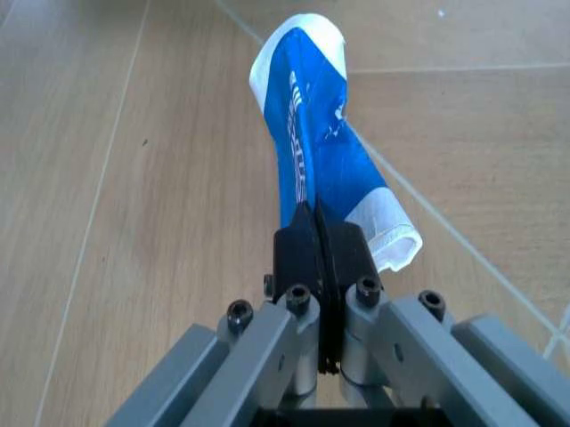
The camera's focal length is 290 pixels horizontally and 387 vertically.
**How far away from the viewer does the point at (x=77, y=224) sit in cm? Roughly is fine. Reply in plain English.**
The camera is 20 cm from the point at (x=77, y=224).

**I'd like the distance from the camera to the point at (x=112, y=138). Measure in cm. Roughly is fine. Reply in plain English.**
The depth is 22 cm.

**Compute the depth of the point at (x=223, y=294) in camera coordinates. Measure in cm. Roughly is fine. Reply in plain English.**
Its depth is about 18 cm.

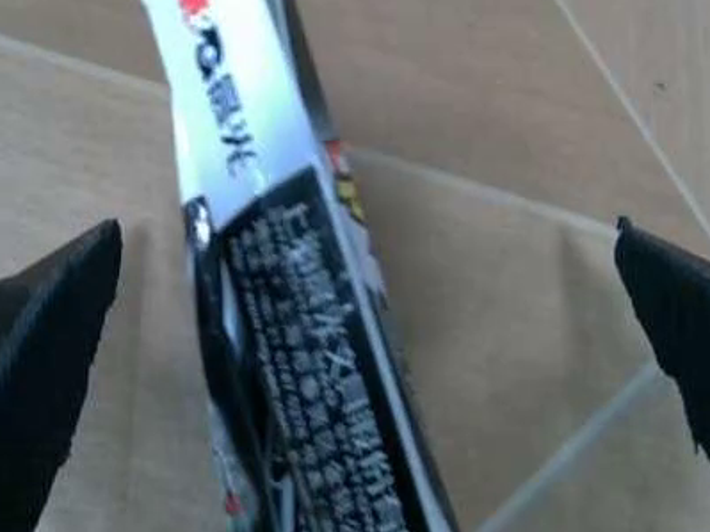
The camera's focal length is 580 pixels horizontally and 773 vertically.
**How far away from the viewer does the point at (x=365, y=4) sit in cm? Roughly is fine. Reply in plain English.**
The camera is 16 cm from the point at (x=365, y=4).

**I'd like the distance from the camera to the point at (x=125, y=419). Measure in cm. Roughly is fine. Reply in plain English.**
The depth is 13 cm.

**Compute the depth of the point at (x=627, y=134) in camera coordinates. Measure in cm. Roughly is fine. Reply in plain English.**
Its depth is about 16 cm.

